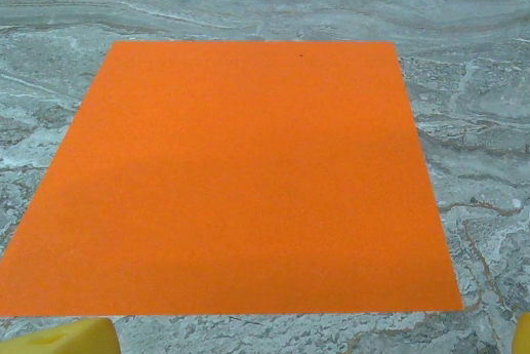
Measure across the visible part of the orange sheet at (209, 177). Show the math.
Physical size ≈ 19.5 cm
Opposite edges: (44, 179), (427, 175)
Size in pixels = √((427 - 44)² + (179 - 175)²) = 383 px
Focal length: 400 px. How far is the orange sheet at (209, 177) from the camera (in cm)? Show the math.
Distance from the camera = focal length × physical size / size in pixels = 400 × 19.5 / 383 = 20.4 cm
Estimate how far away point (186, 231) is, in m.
0.183
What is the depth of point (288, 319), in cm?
15.8
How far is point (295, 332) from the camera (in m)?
0.155
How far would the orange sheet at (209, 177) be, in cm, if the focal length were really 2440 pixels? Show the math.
Distance from the camera = focal length × physical size / size in pixels = 2440 × 19.5 / 383 = 124.2 cm
